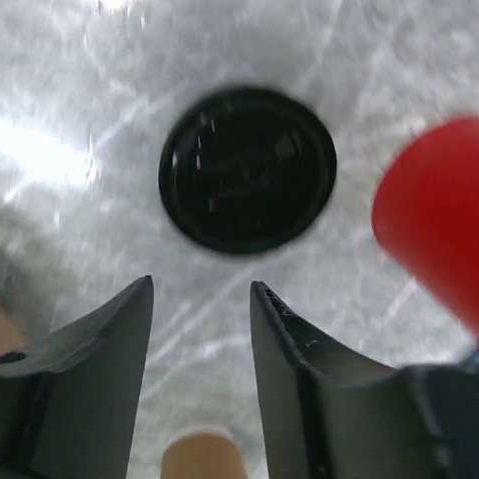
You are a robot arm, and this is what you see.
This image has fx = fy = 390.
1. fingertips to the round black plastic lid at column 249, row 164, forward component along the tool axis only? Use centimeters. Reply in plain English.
Counting only the direction the gripper points, the round black plastic lid at column 249, row 164 is ahead of the jaw tips by 8.3 cm.
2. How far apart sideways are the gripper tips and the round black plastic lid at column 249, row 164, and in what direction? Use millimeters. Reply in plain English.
The off-center distance of the round black plastic lid at column 249, row 164 from the gripper centerline is 23 mm to the right.
